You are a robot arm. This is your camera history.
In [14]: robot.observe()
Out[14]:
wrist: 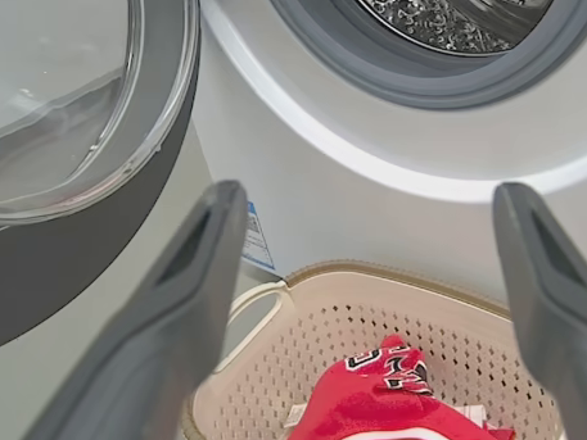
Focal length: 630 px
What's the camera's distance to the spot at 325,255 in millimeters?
706

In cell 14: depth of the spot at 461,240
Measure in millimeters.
548

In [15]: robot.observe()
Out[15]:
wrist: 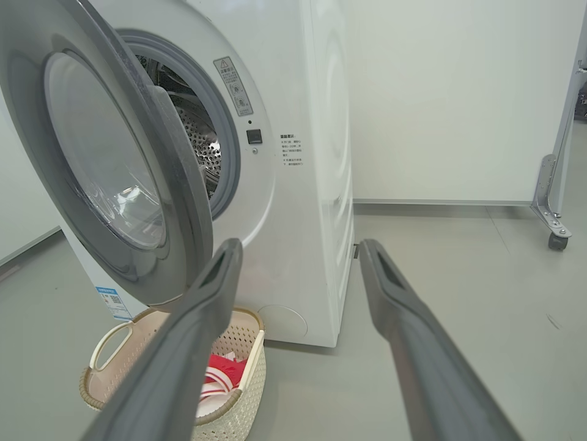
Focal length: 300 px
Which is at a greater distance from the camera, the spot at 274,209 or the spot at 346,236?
spot at 346,236

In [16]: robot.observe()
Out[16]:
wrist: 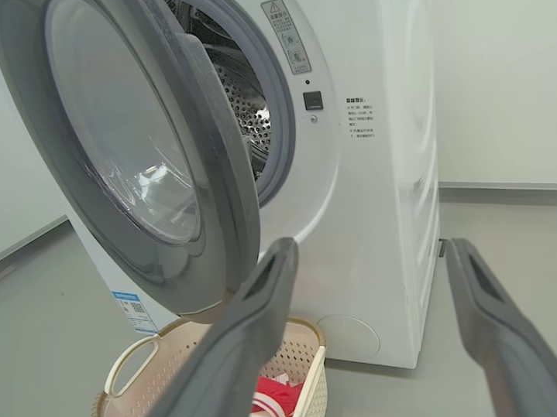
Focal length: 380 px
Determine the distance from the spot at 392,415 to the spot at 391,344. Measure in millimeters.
106

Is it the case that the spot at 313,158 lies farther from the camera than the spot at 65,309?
no

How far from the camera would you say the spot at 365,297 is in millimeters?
546

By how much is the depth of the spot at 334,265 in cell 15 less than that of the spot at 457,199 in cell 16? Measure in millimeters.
508

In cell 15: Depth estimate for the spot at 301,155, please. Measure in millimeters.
424

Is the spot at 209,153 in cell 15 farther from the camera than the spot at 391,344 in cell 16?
no

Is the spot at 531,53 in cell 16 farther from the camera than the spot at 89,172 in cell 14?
yes

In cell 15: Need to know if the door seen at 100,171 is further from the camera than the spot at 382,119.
no

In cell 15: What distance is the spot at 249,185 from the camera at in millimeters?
490

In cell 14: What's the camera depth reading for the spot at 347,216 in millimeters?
641

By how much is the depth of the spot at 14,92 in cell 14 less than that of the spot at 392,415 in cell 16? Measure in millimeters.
194

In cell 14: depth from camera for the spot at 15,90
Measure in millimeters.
365

